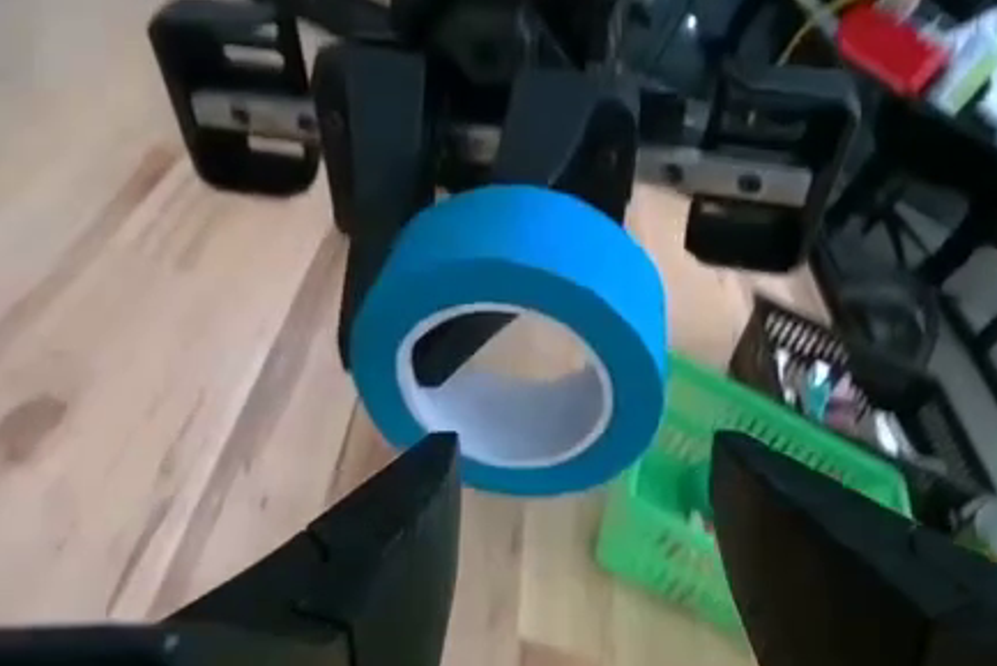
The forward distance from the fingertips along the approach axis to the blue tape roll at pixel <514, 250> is 2.4 cm.
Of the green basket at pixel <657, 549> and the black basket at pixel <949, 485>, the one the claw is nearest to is the green basket.
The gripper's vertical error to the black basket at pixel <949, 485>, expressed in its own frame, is 17.4 cm down.
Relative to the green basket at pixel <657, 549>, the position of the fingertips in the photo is higher.
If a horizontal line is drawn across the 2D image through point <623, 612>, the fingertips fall above it.
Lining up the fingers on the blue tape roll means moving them 1.3 cm to the left and 2.5 cm up.
